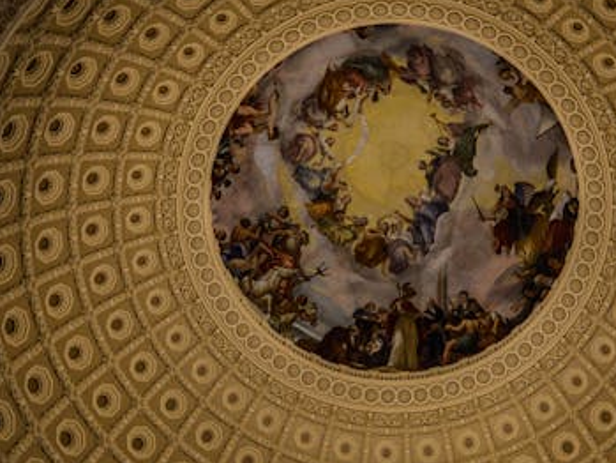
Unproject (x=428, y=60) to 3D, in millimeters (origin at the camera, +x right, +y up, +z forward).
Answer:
(3030, 4284, 30176)

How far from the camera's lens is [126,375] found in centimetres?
2860

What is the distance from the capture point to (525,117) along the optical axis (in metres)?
30.1

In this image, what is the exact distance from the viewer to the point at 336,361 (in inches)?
1219

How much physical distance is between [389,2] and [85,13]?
7.37 m

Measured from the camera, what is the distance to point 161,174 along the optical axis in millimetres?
29278

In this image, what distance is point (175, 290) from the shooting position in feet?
97.7

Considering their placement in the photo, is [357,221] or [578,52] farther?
[357,221]

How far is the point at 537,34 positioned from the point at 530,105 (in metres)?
2.37

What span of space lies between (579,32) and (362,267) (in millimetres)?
9051

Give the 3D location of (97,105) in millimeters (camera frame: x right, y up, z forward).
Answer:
(-4632, 2778, 27027)

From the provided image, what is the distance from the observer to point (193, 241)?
3009 centimetres

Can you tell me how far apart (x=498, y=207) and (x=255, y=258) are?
660 centimetres

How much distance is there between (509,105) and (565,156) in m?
1.94

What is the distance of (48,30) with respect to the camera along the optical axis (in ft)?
79.2

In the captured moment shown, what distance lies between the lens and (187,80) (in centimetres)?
2856

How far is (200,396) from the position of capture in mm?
29449

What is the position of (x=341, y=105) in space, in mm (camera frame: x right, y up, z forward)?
(884, 3276, 31273)

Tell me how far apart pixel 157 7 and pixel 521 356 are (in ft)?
40.0
